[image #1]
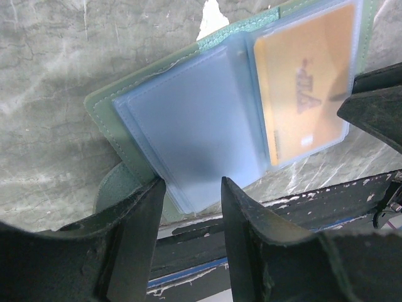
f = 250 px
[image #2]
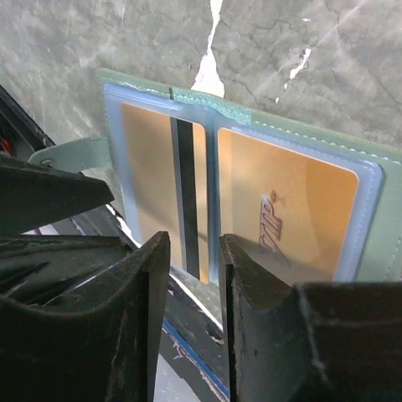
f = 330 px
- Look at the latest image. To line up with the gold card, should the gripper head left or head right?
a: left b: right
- b
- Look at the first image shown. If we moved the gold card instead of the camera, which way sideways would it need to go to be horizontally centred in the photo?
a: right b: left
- b
